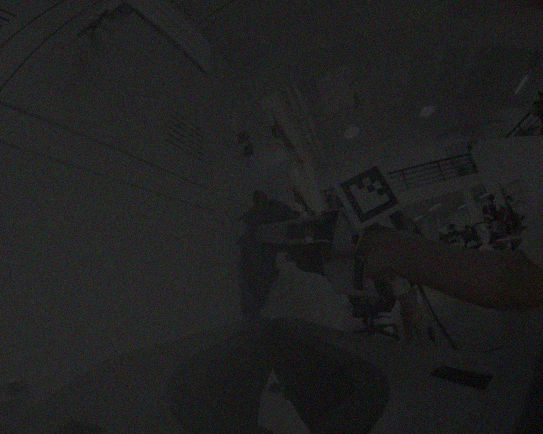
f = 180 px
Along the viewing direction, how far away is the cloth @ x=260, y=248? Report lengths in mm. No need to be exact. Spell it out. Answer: two hundred fifty-nine millimetres
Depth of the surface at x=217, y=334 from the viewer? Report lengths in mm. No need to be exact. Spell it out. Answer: seventy-eight millimetres
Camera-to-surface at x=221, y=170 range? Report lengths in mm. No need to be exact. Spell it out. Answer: two hundred ninety-three millimetres
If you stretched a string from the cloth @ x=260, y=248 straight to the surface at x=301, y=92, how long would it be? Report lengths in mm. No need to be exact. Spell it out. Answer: four thousand eight hundred eighty-three millimetres
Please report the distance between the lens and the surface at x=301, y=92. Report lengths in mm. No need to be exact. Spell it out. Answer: three thousand nine hundred fifty-six millimetres
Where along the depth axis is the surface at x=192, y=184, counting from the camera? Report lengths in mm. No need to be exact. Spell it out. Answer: two hundred twenty-two millimetres
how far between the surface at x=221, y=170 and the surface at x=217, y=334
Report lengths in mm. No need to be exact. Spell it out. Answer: two hundred sixty-two millimetres
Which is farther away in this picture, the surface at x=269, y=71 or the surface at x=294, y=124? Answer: the surface at x=294, y=124
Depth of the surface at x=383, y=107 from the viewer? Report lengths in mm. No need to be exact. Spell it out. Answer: four thousand two hundred forty-five millimetres
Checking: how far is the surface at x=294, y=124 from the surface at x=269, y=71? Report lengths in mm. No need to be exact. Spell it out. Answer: three thousand four hundred fifty millimetres
